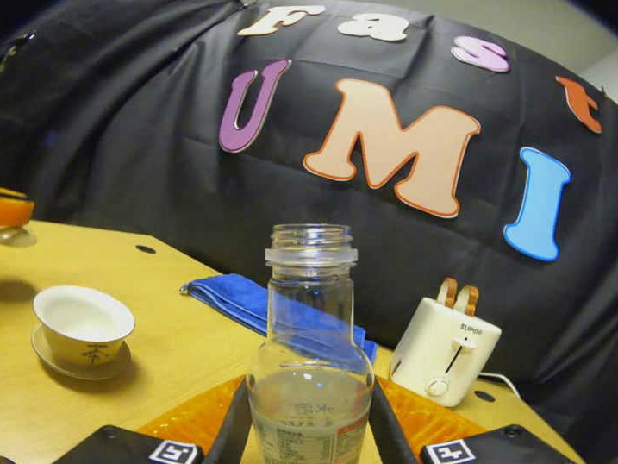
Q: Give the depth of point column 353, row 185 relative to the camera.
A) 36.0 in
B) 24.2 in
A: B) 24.2 in
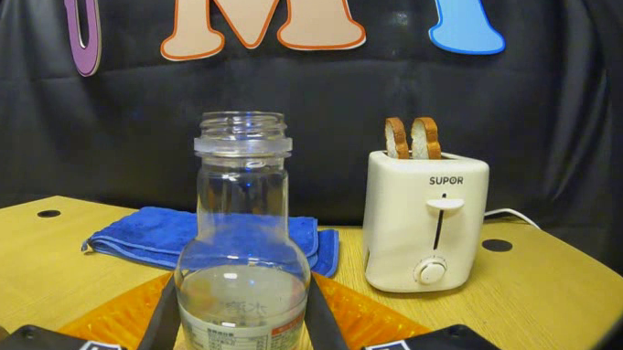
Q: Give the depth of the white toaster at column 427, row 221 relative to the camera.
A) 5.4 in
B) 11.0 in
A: B) 11.0 in
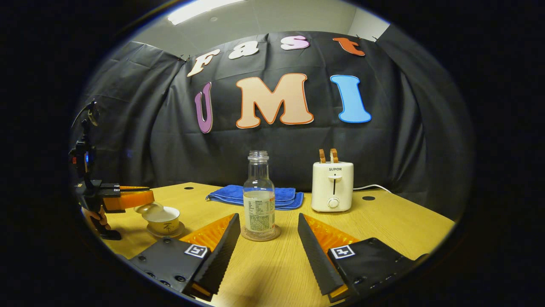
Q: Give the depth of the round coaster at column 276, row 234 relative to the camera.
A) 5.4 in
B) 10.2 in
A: B) 10.2 in
